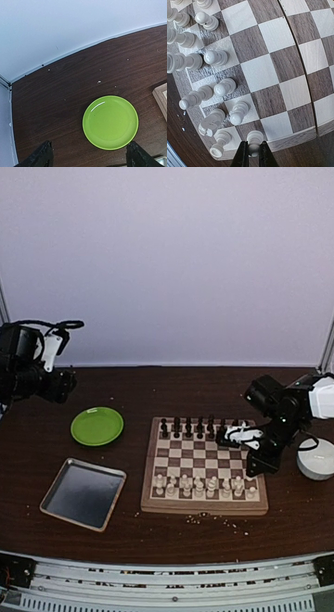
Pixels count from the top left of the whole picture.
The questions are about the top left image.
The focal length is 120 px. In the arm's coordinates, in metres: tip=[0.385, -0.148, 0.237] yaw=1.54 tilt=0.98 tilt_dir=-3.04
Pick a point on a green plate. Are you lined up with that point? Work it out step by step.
Green plate: pixel (110, 122)
Going straight down, the gripper lands at: (105, 149)
Offset right in the image ~ 0.017 m
Offset up in the image ~ 0.074 m
Image right, in the arm's axes = (cos(yaw), sin(yaw)) = (cos(1.54), sin(1.54)) = (0.031, 1.000)
Image up, in the arm's axes = (-sin(yaw), cos(yaw)) = (-1.000, 0.031)
Move = offset right * image right + offset up * image up = 0.017 * (0.031, 1.000) + 0.074 * (-1.000, 0.031) = (-0.073, 0.019) m
Goal = tip + move = (0.385, -0.148) + (-0.073, 0.019) = (0.312, -0.129) m
Distance to move = sqrt((-0.073)**2 + 0.019**2) = 0.075 m
Lined up (within 0.02 m)? 0.075 >= 0.02, so no
